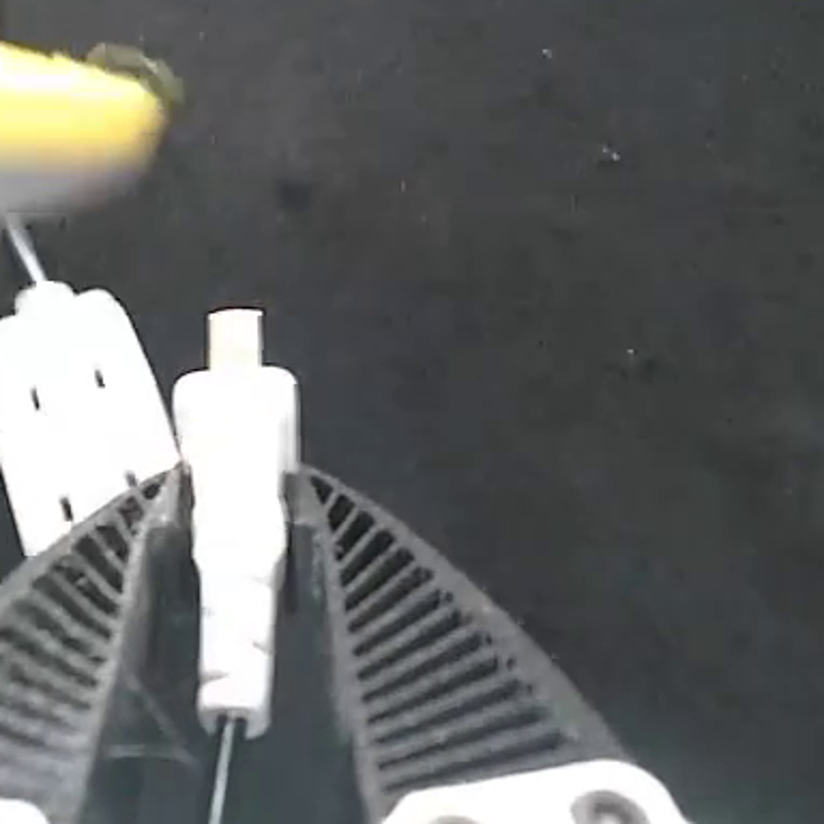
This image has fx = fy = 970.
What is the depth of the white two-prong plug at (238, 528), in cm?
11.8
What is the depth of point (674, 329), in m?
0.197
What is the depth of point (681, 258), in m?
0.201
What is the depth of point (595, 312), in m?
0.198
